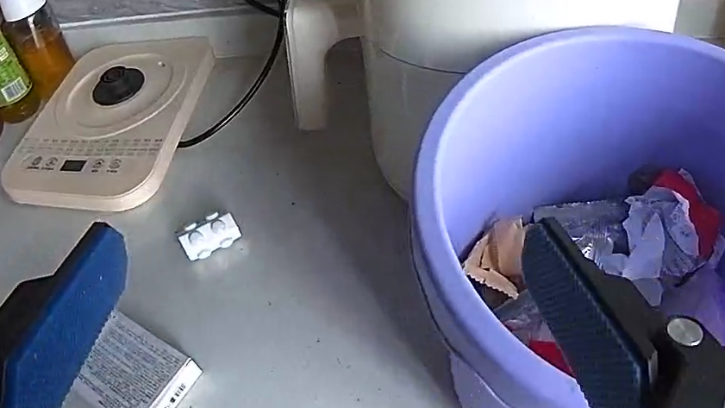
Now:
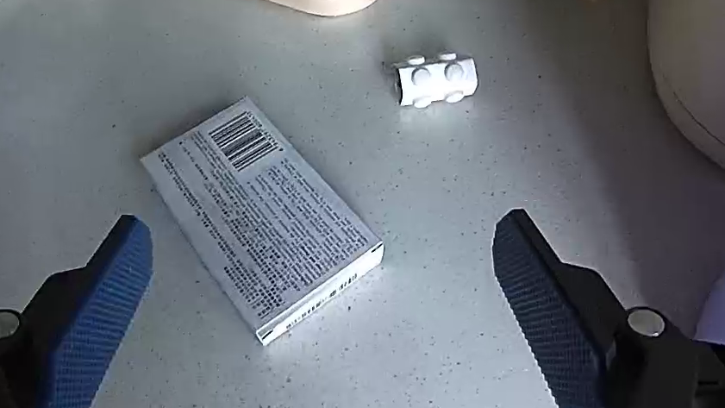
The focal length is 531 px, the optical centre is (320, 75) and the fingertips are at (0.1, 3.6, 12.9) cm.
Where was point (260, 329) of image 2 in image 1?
out of view
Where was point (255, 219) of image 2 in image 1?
[109, 366]
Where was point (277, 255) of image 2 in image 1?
[128, 385]
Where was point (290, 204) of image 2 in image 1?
[128, 350]
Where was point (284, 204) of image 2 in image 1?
[124, 352]
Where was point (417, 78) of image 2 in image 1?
[193, 240]
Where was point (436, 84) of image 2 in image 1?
[209, 239]
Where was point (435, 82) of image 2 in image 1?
[207, 238]
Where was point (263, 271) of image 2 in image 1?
[122, 397]
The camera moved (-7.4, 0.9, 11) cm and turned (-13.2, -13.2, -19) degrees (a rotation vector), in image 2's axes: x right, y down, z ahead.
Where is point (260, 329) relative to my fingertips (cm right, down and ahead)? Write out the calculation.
Match in image 1: out of view, so can't triangulate
Depth ≈ 18.7 cm
Right of the camera ≈ -2.3 cm
Down from the camera ≈ 9.8 cm
From the fingertips = (right, down, depth) - fingertips = (-2.3, 9.8, 18.7) - (0.1, 3.6, 12.9) = (-2.4, 6.2, 5.8) cm
Between the fingers? no
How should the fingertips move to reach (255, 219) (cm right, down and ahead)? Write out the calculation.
Match in image 1: (109, 366)
Lens distortion: too large to triangulate
Depth ≈ 21.9 cm
Right of the camera ≈ -2.8 cm
Down from the camera ≈ 6.1 cm
From the fingertips = (right, down, depth) - fingertips = (-2.8, 6.1, 21.9) - (0.1, 3.6, 12.9) = (-2.9, 2.5, 9.0) cm
Between the fingers? no
